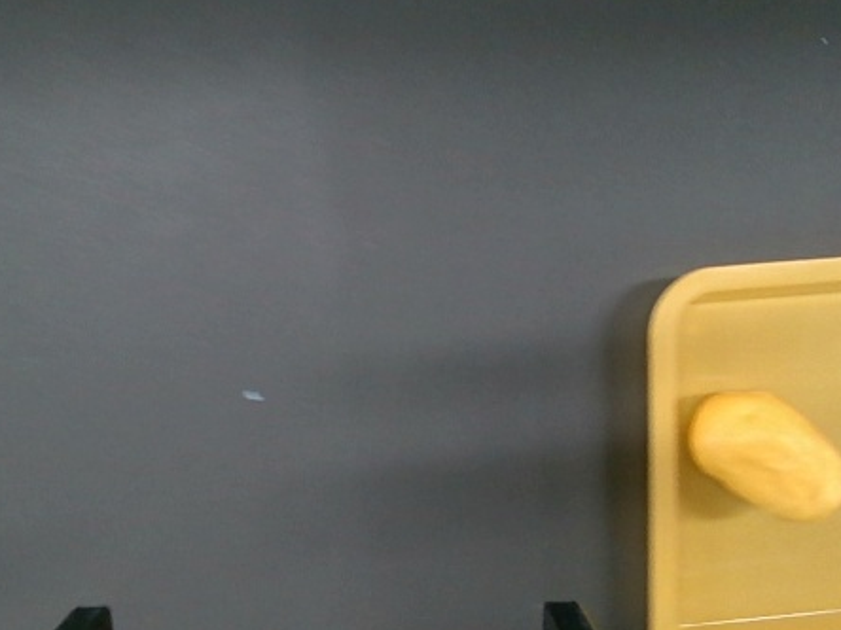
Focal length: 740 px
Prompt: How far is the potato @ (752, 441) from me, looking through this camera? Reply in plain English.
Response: The picture puts the potato @ (752, 441) at a depth of 41.2 cm.

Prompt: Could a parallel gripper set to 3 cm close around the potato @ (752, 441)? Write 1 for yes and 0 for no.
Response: 0

